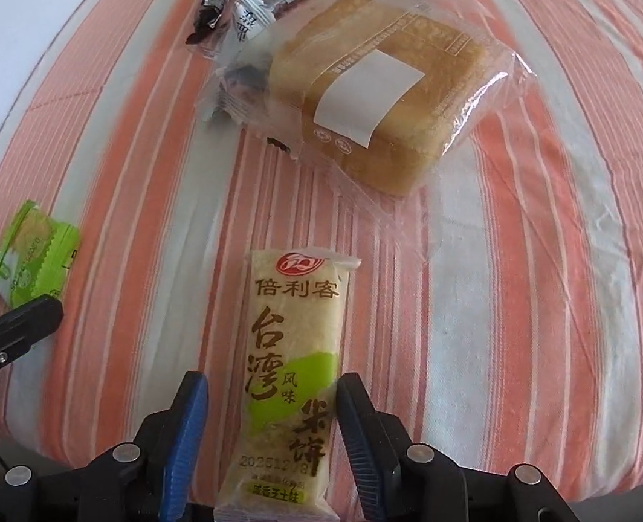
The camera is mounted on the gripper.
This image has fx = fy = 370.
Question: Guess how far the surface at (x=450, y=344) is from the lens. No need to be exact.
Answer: 5 inches.

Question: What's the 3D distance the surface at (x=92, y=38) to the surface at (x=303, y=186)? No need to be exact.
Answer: 9 inches.

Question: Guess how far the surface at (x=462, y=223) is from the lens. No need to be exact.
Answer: 5 inches.

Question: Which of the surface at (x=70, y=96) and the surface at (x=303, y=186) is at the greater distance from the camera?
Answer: The surface at (x=70, y=96).

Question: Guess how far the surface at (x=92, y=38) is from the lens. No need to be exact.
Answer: 8 inches.

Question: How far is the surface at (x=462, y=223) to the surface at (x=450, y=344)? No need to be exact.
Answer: 2 inches.

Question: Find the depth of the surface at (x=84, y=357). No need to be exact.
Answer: 5 inches.

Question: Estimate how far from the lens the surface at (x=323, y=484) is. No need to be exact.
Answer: 4 inches.

